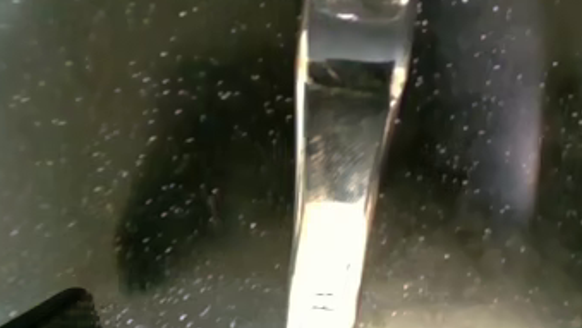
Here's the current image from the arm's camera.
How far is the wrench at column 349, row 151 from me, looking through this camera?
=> around 0.085 m
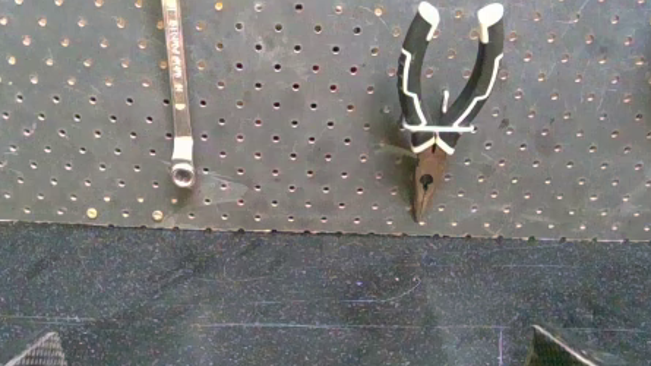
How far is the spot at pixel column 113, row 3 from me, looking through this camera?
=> around 0.294 m
